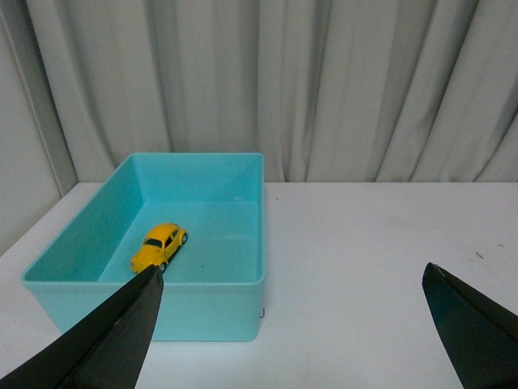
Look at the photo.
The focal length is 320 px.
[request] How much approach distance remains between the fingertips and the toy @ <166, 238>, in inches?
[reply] 11.2 in.
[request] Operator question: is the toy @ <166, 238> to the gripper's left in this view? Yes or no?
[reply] Yes.
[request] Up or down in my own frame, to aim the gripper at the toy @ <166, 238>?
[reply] Down.
